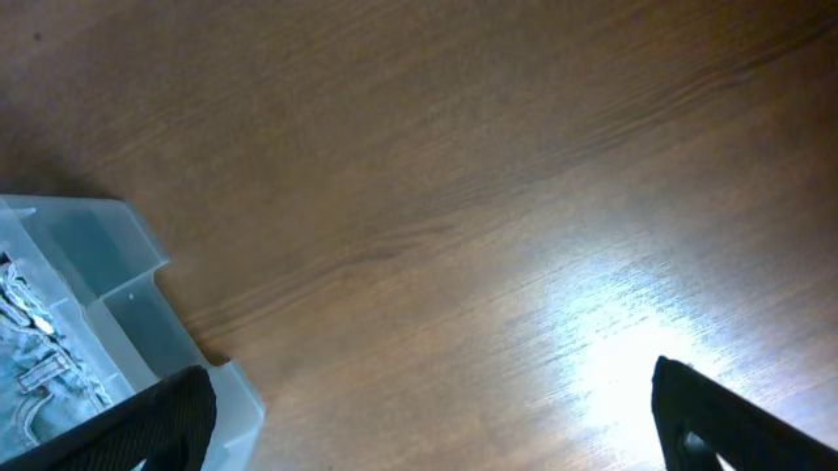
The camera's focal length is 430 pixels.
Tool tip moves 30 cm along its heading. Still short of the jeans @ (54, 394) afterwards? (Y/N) N.
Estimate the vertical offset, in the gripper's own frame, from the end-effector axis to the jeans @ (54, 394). Down: 14.2 cm.
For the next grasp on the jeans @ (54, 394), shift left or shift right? left
